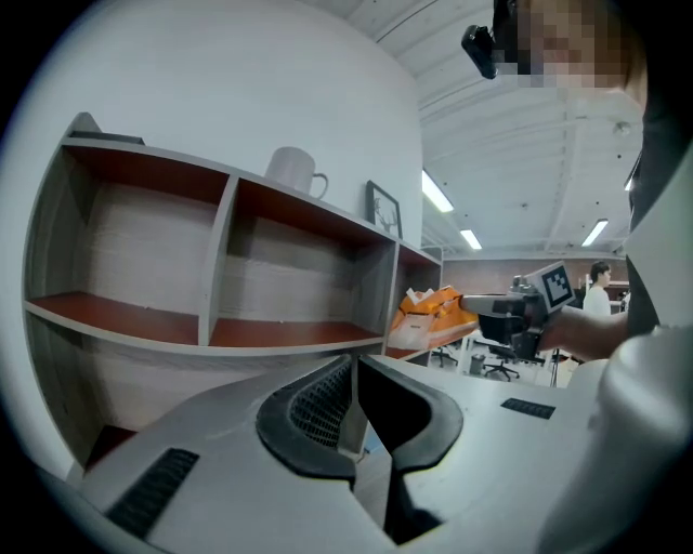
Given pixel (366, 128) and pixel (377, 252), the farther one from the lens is pixel (366, 128).
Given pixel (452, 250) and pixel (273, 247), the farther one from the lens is pixel (452, 250).
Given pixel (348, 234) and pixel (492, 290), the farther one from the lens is pixel (492, 290).
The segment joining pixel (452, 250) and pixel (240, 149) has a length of 507.1 cm.
